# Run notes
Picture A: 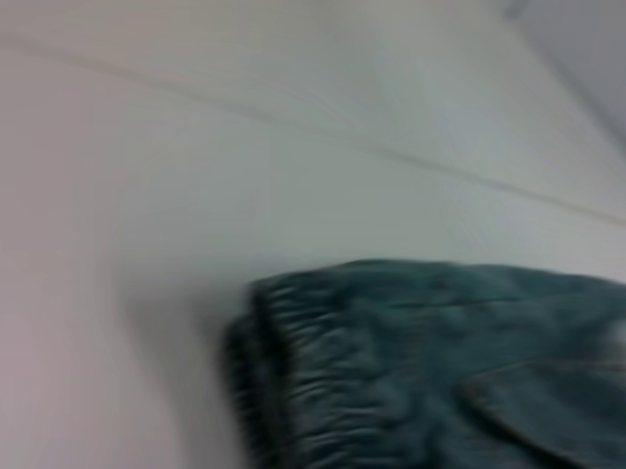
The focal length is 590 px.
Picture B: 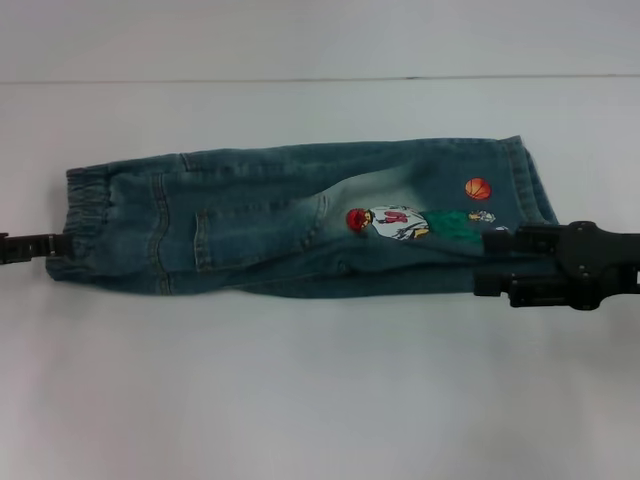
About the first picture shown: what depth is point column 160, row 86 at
37.4 centimetres
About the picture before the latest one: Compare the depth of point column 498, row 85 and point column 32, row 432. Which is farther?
point column 498, row 85
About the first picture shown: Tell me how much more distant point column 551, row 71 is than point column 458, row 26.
16.2 centimetres
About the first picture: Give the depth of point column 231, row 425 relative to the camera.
24.8 centimetres
